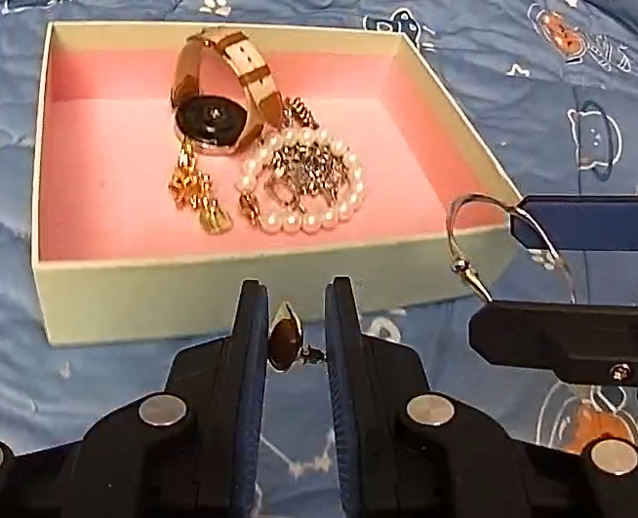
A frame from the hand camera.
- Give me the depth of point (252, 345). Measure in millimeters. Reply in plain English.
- Point (252, 345) lies at roughly 102 millimeters from the camera.
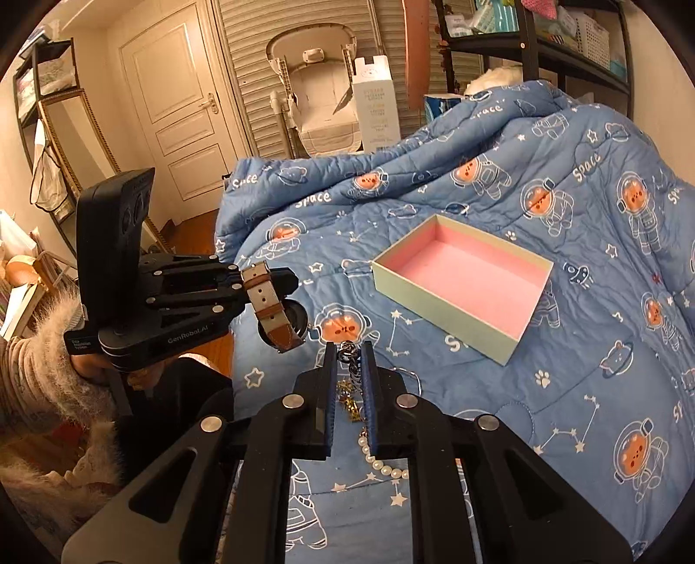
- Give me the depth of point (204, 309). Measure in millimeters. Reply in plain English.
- Point (204, 309) lies at roughly 144 millimeters from the camera.
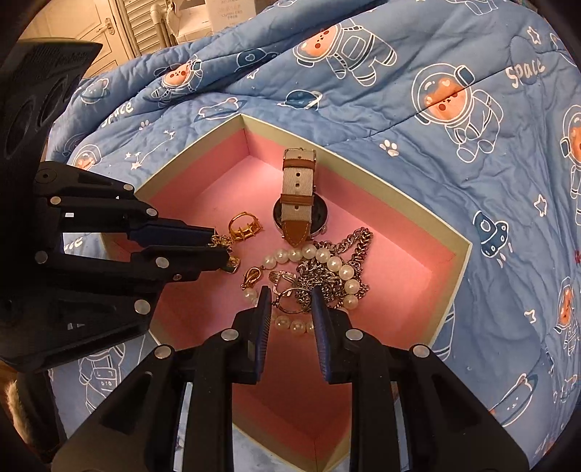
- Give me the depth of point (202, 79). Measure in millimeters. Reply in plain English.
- Point (202, 79) lies at roughly 234 millimeters from the camera.
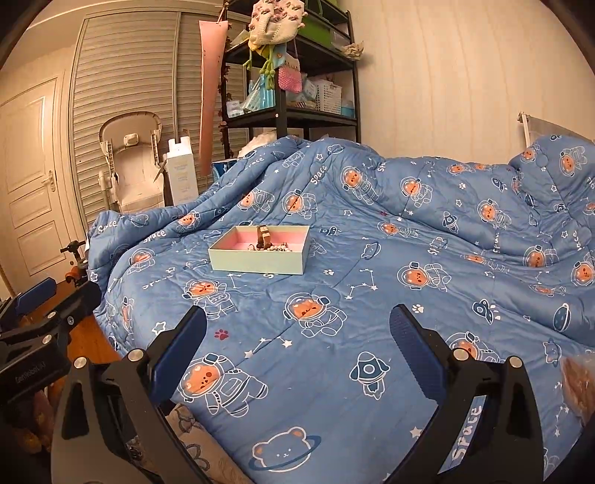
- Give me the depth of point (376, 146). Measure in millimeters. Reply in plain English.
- Point (376, 146) lies at roughly 1438 millimeters from the camera.
